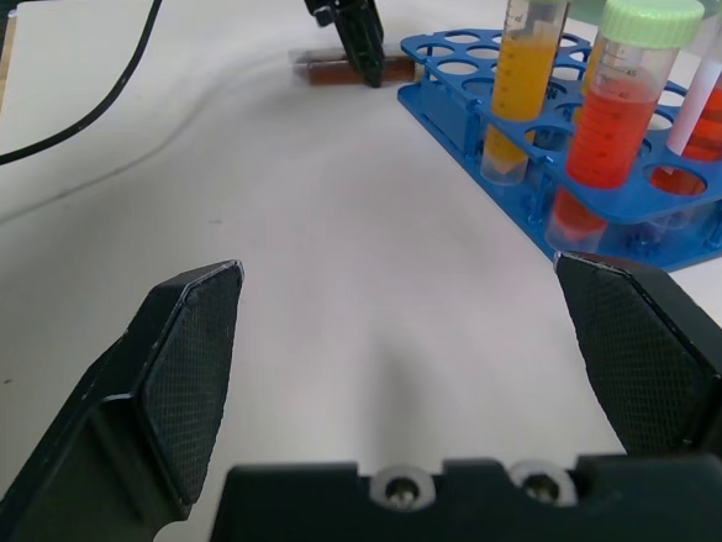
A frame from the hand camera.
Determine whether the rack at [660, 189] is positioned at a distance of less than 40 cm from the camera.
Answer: Yep.
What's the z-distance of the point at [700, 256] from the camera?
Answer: Close to 23.8 cm.
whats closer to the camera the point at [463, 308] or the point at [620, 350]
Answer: The point at [620, 350] is closest.
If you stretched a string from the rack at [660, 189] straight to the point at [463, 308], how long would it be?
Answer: Best guess: 10.4 cm.
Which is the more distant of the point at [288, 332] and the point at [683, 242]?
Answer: My answer is the point at [683, 242].
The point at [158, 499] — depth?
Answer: About 6.7 cm.
